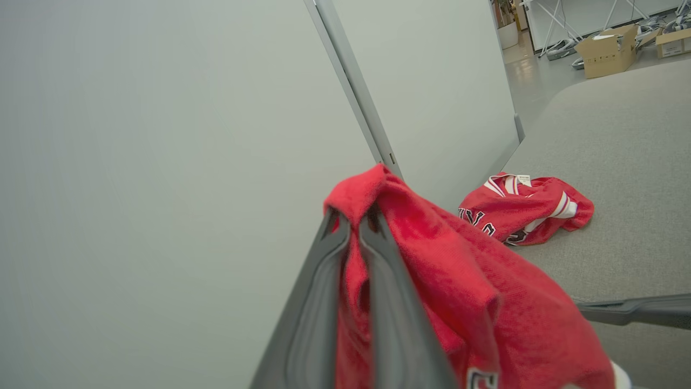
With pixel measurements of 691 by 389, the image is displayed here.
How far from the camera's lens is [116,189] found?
384 mm

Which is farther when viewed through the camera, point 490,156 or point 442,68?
point 490,156

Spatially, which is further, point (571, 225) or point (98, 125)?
point (571, 225)

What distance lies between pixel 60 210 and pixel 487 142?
132.8cm

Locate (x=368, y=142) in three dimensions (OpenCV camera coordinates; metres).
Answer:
(0.061, -0.122, 0.729)

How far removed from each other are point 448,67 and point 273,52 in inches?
27.26

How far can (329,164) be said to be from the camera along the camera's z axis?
2.113 ft

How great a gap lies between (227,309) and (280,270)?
123 millimetres

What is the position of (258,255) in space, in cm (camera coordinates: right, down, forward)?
(-18.0, 14.1, 53.3)

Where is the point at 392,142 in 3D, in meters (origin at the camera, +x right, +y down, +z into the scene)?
(0.139, -0.131, 0.785)

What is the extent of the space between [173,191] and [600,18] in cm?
429.7

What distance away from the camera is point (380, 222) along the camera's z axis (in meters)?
0.086

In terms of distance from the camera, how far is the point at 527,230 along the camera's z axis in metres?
0.446

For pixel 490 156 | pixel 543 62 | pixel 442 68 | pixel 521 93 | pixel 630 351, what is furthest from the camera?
pixel 543 62

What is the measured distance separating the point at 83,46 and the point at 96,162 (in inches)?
6.54

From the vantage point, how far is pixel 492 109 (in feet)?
3.863

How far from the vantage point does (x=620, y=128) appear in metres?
0.596

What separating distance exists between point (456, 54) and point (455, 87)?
0.431ft

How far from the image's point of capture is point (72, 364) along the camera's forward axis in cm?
35.1

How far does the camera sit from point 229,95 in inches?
19.23

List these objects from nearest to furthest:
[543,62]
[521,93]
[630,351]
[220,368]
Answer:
[630,351] → [220,368] → [521,93] → [543,62]

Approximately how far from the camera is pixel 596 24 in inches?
109.11

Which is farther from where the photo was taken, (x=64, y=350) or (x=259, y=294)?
(x=259, y=294)
